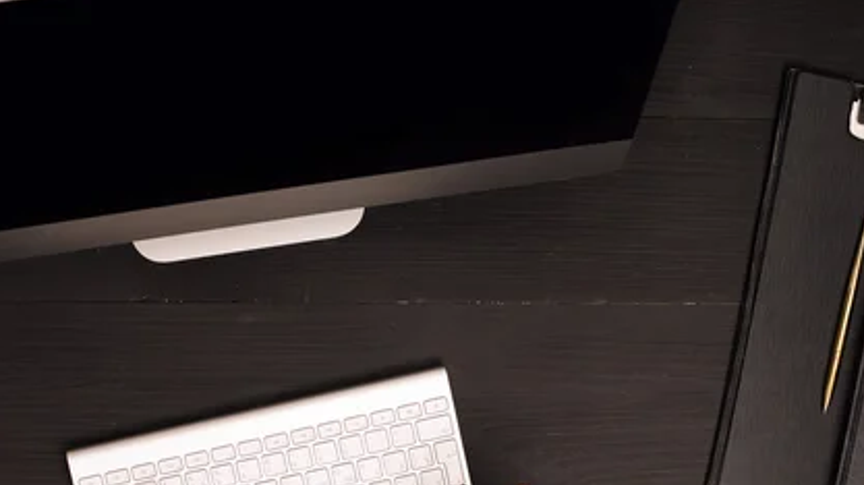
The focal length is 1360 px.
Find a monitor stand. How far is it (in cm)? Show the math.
Pixel: (249, 237)
Opposite edges: (137, 251), (359, 220)
Apparent size = √((359 - 137)² + (251 - 220)²) = 224 px
True size ≈ 16.2 cm
Distance from the camera = focal length · true size / apparent size = 1360 · 16.2 / 224 = 98.4 cm
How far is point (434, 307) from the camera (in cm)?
101.8
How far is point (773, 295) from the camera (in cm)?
100.1
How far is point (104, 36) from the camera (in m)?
0.764
